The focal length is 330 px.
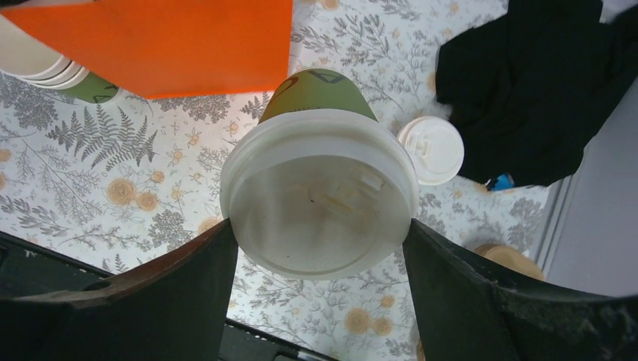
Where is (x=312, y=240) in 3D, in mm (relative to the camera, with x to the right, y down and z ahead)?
(-4, 25, 146)

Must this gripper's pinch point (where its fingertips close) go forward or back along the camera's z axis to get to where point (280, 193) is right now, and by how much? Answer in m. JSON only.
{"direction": "back", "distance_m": 0.020}

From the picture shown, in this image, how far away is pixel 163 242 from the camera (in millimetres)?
484

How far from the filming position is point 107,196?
1.577 feet

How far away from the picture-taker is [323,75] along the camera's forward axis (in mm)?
191

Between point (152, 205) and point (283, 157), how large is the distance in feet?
1.443

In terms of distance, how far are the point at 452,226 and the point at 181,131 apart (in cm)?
45.2

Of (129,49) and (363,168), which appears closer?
(363,168)

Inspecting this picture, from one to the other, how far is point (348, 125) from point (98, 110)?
1.682 feet

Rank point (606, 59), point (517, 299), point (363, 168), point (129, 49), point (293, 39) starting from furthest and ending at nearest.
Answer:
point (606, 59), point (293, 39), point (129, 49), point (363, 168), point (517, 299)

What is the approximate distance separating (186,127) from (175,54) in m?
0.184

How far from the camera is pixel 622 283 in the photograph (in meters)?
0.456

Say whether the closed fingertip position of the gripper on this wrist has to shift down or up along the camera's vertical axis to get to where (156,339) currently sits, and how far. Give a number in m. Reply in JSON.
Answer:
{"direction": "down", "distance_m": 0.017}

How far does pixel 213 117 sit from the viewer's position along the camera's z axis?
0.503 m

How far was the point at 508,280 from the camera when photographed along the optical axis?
7.7 cm

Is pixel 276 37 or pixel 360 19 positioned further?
pixel 360 19

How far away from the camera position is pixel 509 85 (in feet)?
1.646

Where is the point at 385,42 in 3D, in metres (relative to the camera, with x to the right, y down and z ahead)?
(0.105, -0.235, 0.536)

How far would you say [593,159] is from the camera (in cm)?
57.1

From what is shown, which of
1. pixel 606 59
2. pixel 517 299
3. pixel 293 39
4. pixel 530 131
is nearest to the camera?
pixel 517 299

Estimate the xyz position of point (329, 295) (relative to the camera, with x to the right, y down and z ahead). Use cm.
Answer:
(1.2, 17.2, 50.1)

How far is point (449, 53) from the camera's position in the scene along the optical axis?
52.6 centimetres

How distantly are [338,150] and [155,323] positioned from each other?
0.253ft

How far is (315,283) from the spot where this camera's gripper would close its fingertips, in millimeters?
375

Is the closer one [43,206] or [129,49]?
[129,49]

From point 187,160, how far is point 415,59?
401 mm

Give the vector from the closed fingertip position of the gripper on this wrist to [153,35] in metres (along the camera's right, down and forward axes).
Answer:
(-0.147, -0.149, 0.133)
